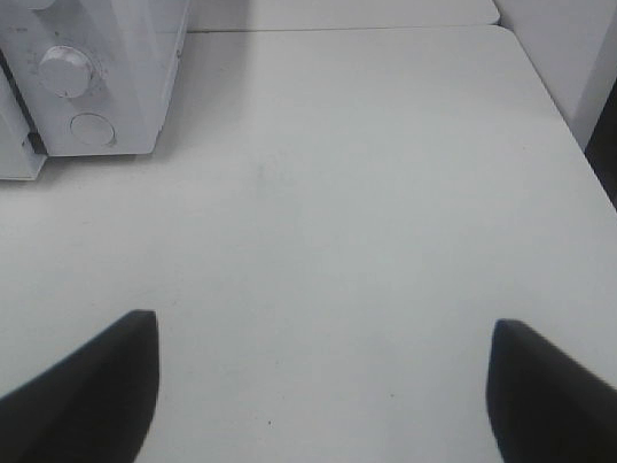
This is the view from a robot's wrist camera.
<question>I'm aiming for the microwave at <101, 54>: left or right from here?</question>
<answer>left</answer>
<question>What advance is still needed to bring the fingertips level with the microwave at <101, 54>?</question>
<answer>about 0.362 m</answer>
